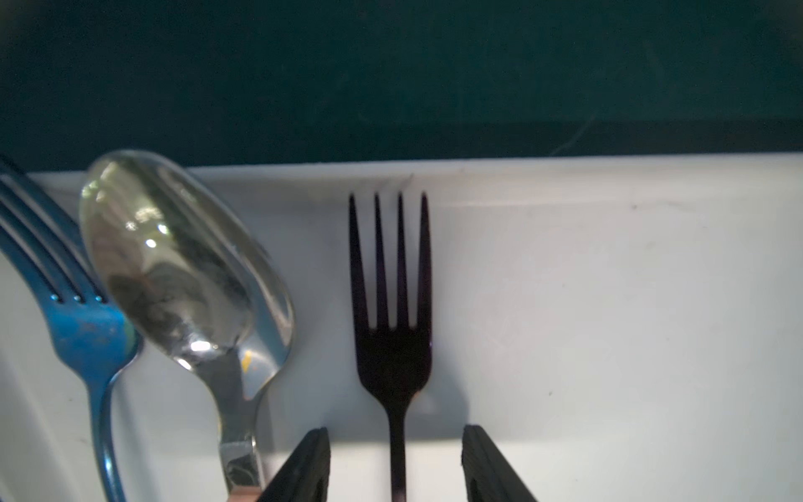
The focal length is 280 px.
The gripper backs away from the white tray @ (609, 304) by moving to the left.
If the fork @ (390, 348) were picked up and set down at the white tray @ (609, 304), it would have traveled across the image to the right.
